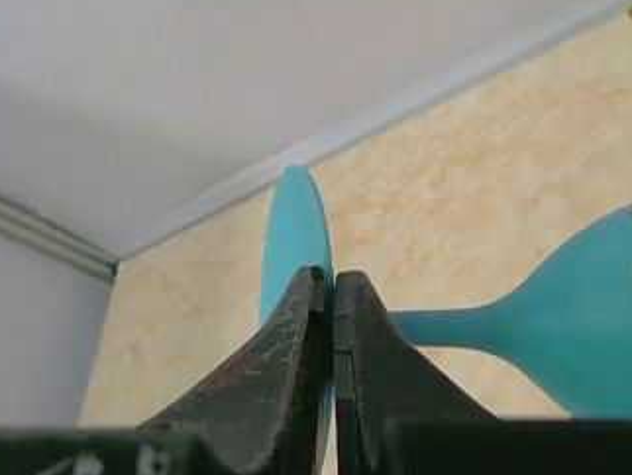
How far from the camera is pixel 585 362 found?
7.06 inches

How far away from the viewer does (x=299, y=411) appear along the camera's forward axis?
82 millimetres

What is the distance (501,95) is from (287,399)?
666 millimetres

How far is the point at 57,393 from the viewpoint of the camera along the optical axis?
3.503ft

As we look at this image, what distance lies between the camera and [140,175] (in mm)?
994

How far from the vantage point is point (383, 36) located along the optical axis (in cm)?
74.5

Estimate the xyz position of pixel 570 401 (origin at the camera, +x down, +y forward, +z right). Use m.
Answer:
(0.040, 0.187, 0.062)

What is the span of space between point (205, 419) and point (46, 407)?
1050 millimetres

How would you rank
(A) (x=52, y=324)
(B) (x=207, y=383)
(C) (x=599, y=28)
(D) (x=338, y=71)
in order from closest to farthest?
(B) (x=207, y=383) → (C) (x=599, y=28) → (D) (x=338, y=71) → (A) (x=52, y=324)

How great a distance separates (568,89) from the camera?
651 mm

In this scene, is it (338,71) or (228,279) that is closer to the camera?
(338,71)

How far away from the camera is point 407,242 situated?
0.716 metres

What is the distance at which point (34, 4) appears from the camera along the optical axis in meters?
0.755

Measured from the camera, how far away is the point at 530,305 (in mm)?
186

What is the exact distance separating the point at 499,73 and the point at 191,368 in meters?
0.463

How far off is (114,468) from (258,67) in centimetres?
79.2

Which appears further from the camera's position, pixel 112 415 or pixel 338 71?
pixel 112 415

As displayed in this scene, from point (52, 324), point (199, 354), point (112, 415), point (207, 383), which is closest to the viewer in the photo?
point (207, 383)

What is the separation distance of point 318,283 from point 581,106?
56.0 centimetres

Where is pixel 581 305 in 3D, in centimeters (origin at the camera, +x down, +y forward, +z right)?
(1.6, 18.1, 6.3)

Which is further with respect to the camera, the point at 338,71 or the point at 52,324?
the point at 52,324

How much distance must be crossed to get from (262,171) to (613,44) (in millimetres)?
449

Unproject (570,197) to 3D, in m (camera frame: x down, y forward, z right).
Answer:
(-0.032, 0.604, 0.203)
